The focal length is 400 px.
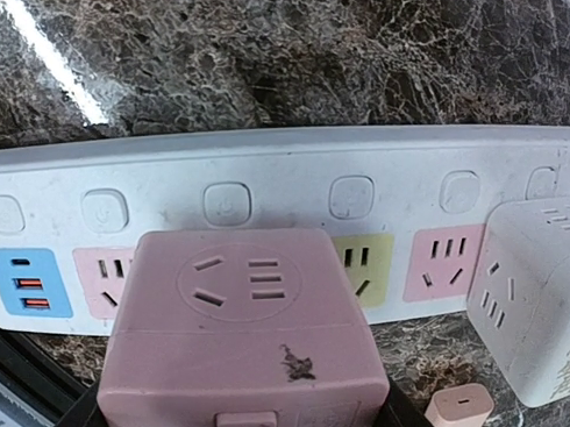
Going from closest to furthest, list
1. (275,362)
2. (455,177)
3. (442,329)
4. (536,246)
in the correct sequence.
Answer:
(275,362)
(536,246)
(455,177)
(442,329)

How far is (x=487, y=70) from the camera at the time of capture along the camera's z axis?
0.488ft

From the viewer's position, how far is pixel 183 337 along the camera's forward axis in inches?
3.09

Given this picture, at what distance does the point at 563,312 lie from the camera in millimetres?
95

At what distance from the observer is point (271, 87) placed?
0.143 m

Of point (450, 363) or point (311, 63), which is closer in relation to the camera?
point (311, 63)

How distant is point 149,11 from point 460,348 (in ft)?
0.790

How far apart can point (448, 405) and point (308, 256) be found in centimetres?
19.3

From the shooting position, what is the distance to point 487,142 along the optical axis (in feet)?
0.430

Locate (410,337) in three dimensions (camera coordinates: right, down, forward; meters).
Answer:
(0.071, 0.070, 0.210)

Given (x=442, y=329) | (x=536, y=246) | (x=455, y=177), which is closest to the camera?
(x=536, y=246)

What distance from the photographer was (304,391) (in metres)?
0.070

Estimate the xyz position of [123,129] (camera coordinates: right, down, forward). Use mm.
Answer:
(-62, -32, 143)

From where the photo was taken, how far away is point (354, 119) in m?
0.152

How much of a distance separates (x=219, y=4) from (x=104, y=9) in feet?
0.141

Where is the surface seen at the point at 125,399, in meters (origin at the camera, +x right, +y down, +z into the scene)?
(-0.030, 0.036, 0.067)

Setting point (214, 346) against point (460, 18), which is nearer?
point (214, 346)

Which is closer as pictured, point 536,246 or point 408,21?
point 536,246

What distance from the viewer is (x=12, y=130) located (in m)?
0.136

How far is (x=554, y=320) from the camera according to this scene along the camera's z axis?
0.099m

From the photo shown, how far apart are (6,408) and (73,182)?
0.213 meters

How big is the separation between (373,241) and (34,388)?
0.223 m

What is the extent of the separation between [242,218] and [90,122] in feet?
0.236
